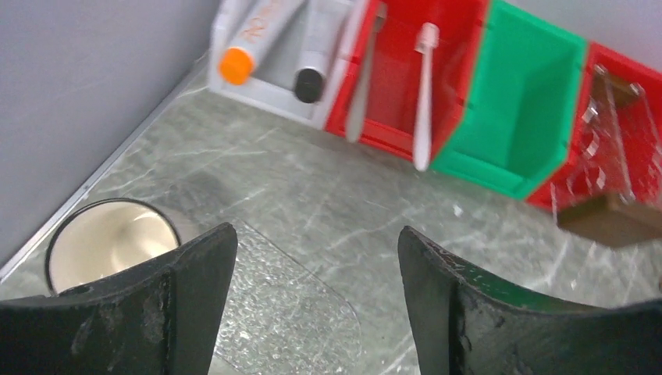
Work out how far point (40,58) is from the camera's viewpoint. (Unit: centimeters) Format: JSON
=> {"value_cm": 22.2}
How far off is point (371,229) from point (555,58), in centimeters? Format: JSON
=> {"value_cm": 28.7}
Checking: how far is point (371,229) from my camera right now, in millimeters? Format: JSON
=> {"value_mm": 376}
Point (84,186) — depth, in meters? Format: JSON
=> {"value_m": 0.351}
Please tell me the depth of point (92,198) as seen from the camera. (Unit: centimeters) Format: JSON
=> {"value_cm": 32.8}
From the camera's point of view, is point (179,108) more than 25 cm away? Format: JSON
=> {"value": true}
